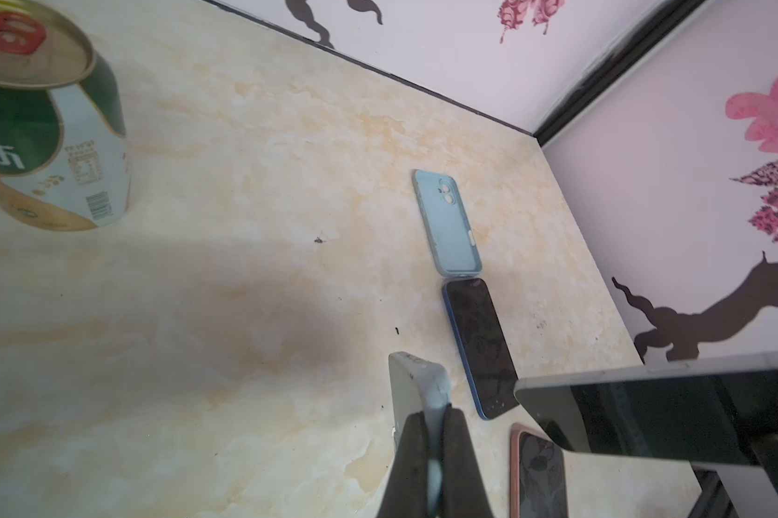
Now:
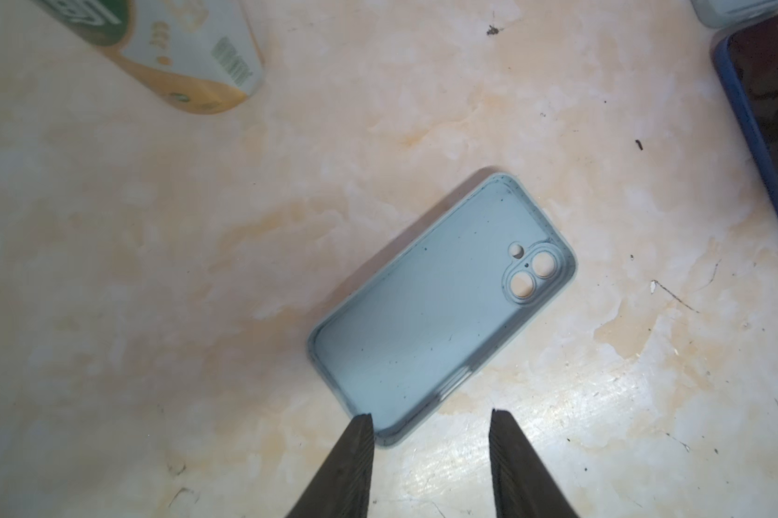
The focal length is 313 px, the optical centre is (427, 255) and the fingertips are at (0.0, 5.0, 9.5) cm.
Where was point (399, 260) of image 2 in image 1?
[188, 387]
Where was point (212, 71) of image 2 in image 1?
[78, 207]
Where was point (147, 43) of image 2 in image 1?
[35, 182]
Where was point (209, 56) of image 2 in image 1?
[82, 199]
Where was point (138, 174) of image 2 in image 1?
out of view
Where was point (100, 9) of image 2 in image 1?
[14, 159]
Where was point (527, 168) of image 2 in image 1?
[321, 330]
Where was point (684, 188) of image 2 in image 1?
[421, 363]
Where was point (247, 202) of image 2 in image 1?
[44, 310]
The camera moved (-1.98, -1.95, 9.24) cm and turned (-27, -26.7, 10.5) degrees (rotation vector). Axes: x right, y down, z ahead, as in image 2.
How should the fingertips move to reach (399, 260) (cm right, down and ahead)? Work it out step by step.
In image 1: (188, 387)
Lens distortion: small, but non-square pixels can throw off triangulation
Depth by eye ≈ 17.9 cm
Right of the camera = (x − centre x) × depth ÷ focal length = (399 − 427) × 17.9 ÷ 313 = -1.6 cm
Down from the camera = (y − centre y) × depth ÷ focal length = (260 − 255) × 17.9 ÷ 313 = 0.3 cm
From the fingertips = (right, down, depth) − fingertips = (-1.6, 0.3, 17.9) − (0.0, 5.0, 9.5) = (-1.6, -4.7, 8.4) cm
If I closed now, would that point be between the fingertips? no
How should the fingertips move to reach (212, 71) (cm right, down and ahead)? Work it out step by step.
In image 1: (78, 207)
Lens distortion: small
Corrected for the turn = (78, 207) rotated by (27, 26.7, -10.5) degrees = (269, 120)
Shift in x = 269 − 212 = 57 px
Pixels from centre = 269 − 427 = -158 px
Depth = (focal length × move right − pixels from centre × move ahead) ÷ shift = (313 × (-1.98) − (-158) × 9.24) ÷ 57 = (-619.74 − (-1459.92)) ÷ 57 = 840.18 ÷ 57 = 14.7 cm
Right of the camera ≈ -10.2 cm
Down from the camera ≈ -8.1 cm
From the fingertips = (right, down, depth) − fingertips = (-10.2, -8.1, 14.7) − (0.0, 5.0, 9.5) = (-10.2, -13.1, 5.2) cm
If I closed now, would that point be between the fingertips? no
